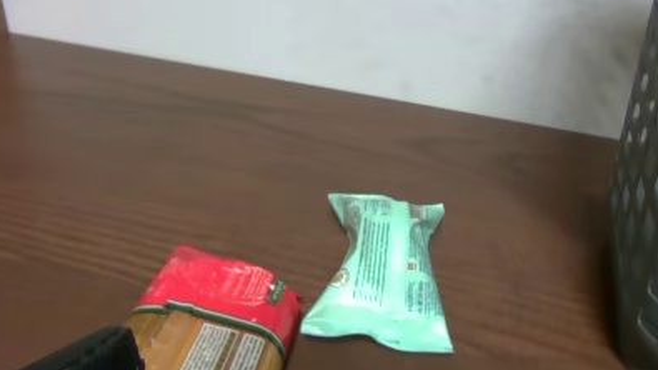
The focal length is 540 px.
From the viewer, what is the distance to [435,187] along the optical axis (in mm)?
470

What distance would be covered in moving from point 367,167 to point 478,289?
0.557ft

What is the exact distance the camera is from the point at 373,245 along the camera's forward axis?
1.117 feet

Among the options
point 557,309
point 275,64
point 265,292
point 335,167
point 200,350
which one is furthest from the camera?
point 275,64

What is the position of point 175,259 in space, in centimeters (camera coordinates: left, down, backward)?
(8.8, 4.3, -33.2)

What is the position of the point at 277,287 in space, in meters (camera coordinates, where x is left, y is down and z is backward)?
(0.028, 0.057, -0.312)

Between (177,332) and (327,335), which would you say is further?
(327,335)

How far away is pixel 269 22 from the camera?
2.042ft

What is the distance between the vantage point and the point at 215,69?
2.182ft

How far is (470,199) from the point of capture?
45.7 cm

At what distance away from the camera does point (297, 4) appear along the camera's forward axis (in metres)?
0.601

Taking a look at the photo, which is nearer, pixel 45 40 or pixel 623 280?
pixel 623 280

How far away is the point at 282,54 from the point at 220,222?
28.9 cm

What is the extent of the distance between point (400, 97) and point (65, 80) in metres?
0.362

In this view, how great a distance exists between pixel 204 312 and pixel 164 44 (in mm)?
472

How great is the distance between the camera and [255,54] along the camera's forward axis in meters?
0.647

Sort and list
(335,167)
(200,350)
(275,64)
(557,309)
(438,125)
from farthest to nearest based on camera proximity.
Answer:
1. (275,64)
2. (438,125)
3. (335,167)
4. (557,309)
5. (200,350)

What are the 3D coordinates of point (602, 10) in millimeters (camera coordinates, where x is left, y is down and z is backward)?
(-276, -176, -512)

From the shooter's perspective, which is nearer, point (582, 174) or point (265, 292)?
point (265, 292)

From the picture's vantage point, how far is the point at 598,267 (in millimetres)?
385

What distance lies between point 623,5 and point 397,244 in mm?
369

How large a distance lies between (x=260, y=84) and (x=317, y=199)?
23.9cm

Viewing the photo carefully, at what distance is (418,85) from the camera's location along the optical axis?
610mm
